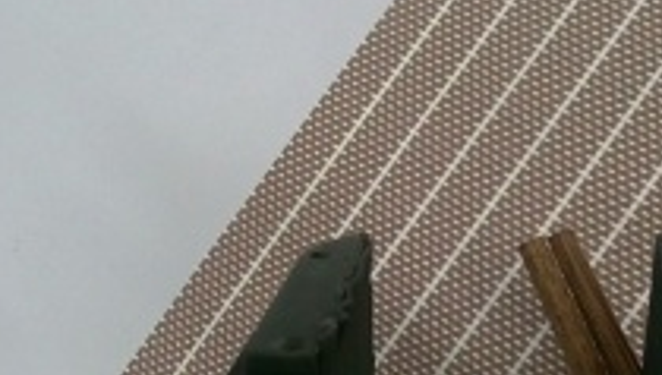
Is the point at column 335, row 363 further back in the scene than the point at column 496, row 39? True or false?

false

Relative to the camera, is the point at column 360, row 228 farther off than the point at column 190, row 124? True or false?

false

Report the depth value at the point at column 168, row 67. Use metres.

Roughly 0.19 m.

